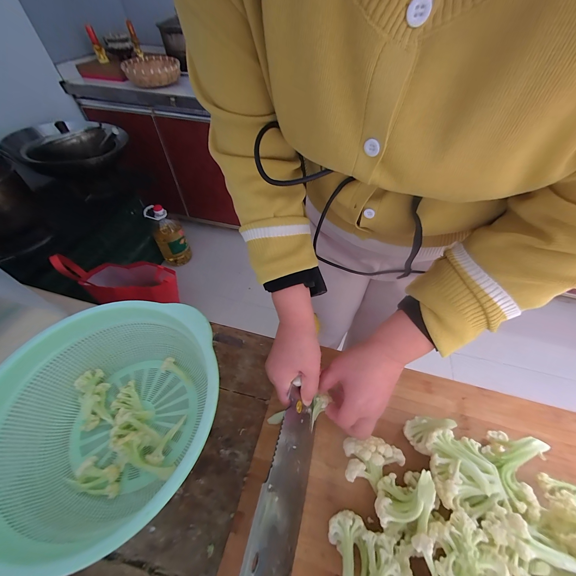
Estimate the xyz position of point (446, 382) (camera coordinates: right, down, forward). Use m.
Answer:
(0.267, 0.159, 0.421)

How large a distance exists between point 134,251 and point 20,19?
3.255 ft

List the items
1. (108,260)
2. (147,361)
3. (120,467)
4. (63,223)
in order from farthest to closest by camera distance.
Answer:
(108,260)
(63,223)
(147,361)
(120,467)

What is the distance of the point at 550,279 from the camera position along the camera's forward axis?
22.1 cm

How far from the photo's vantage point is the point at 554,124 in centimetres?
14.4

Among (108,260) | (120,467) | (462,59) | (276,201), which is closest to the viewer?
(462,59)

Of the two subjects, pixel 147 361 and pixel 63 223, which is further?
pixel 63 223

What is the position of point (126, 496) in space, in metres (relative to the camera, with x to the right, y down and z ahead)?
(-0.218, 0.281, 0.338)

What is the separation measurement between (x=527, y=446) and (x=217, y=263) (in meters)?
1.566

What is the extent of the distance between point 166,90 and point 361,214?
4.261 feet

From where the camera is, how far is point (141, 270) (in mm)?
1114

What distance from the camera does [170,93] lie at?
1107 millimetres

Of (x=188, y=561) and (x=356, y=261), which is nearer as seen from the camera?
(x=188, y=561)

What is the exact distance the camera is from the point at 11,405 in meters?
0.325

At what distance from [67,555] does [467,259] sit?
48.7 centimetres

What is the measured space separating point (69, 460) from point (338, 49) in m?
0.564

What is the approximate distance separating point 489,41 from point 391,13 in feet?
0.177

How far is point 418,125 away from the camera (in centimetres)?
16.8

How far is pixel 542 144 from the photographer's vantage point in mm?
157

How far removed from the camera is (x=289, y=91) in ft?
0.623

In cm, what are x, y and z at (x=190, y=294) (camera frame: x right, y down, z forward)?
(-57.0, 3.8, 145.9)

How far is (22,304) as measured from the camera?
63.2 cm

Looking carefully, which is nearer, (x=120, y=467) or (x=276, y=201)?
(x=276, y=201)
